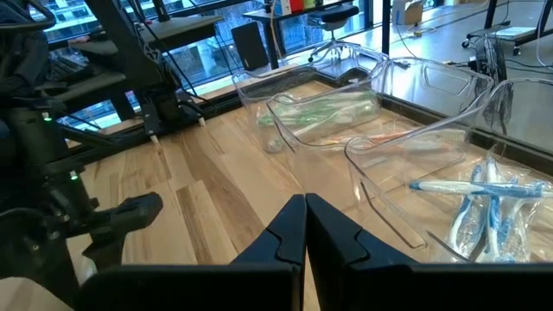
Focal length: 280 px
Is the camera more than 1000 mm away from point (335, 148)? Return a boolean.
false
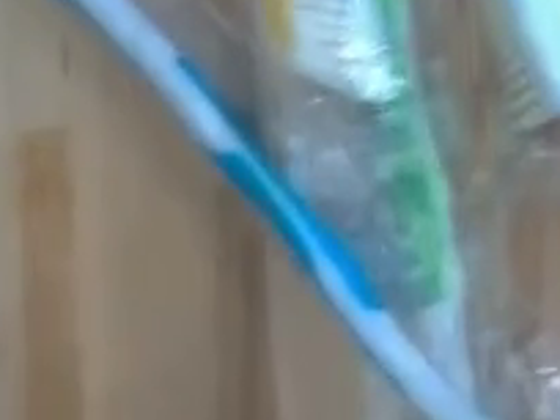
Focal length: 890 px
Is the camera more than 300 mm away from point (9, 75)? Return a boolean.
false
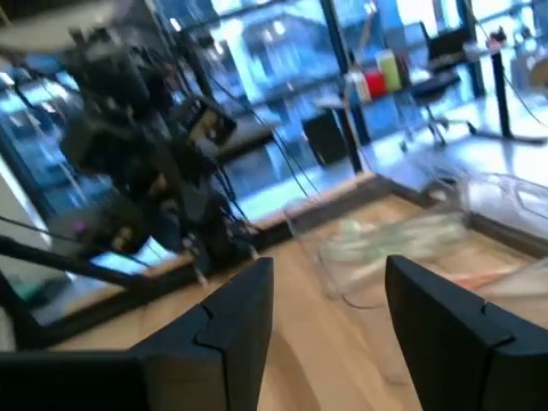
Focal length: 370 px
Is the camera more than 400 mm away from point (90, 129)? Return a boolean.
false
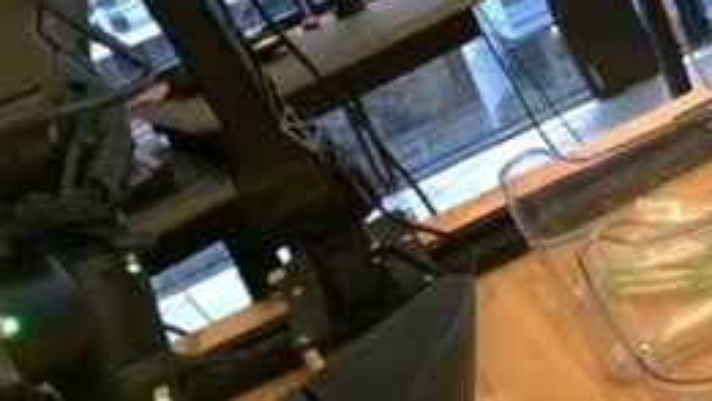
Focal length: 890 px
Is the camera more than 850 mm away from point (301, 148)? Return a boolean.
false
